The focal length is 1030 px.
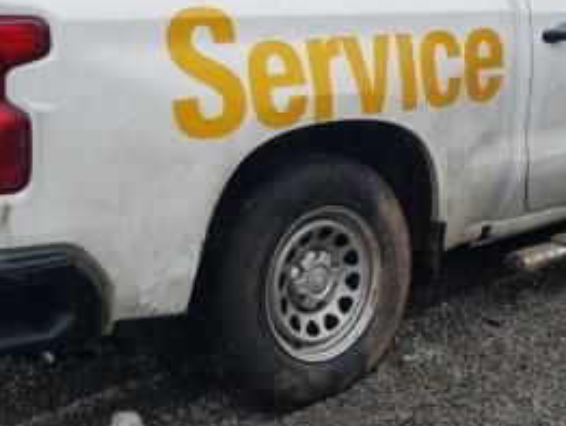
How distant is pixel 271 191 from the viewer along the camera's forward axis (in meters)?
3.20

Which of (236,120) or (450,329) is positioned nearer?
(236,120)

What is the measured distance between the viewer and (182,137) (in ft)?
9.65

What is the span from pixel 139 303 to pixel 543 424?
1.33 metres

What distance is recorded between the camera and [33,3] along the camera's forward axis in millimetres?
2651

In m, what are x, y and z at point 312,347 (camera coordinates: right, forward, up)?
(0.10, 3.50, -0.44)

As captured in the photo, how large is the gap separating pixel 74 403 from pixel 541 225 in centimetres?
189

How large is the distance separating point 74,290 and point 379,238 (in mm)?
1108

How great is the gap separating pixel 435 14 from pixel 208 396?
1.51 meters

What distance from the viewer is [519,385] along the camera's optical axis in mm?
3583

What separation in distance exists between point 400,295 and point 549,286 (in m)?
1.09

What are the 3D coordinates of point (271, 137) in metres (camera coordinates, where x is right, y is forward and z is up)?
(-0.03, 3.13, 0.23)

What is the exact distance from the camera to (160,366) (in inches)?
153

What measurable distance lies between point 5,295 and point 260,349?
83 centimetres

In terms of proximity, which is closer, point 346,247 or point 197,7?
point 197,7

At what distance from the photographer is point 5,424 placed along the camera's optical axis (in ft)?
11.7

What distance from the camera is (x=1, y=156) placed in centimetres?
268

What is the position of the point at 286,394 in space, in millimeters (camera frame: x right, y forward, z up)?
(16, 3391, -571)

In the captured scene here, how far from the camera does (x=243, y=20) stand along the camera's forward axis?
3.03 meters

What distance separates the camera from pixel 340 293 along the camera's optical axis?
3554mm
